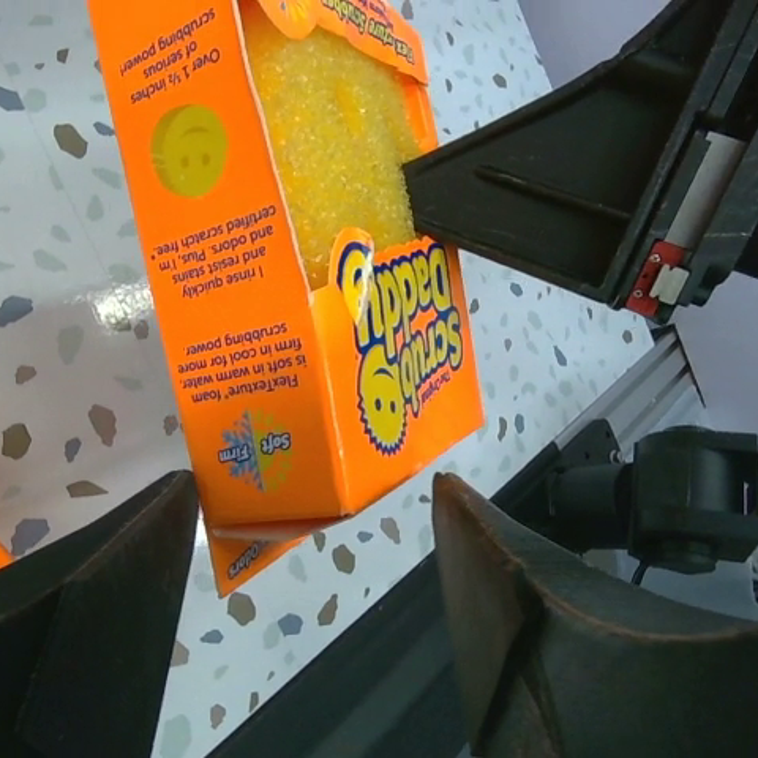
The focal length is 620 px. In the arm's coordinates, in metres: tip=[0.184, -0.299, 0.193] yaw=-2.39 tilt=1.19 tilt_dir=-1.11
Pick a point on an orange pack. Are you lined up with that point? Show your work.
Orange pack: pixel (324, 394)
Going straight down, the gripper lands at: (312, 485)
Gap right in the picture ≈ -0.016 m
Gap up in the picture ≈ 0.015 m
Picture right, in the arm's axes = (cos(yaw), sin(yaw)) = (cos(-2.39), sin(-2.39)) = (-0.731, -0.683)
Picture up, in the arm's axes = (-sin(yaw), cos(yaw)) = (0.683, -0.731)
Move = gap right · picture right + gap up · picture up = -0.016 · (-0.731, -0.683) + 0.015 · (0.683, -0.731) = (0.022, 0.000) m
Goal = tip + move = (0.184, -0.299) + (0.022, 0.000) = (0.206, -0.299) m
Distance to move = √(0.022² + 0.000²) = 0.022 m
Lined up (within 0.02 m)? 0.022 ≥ 0.02, so no
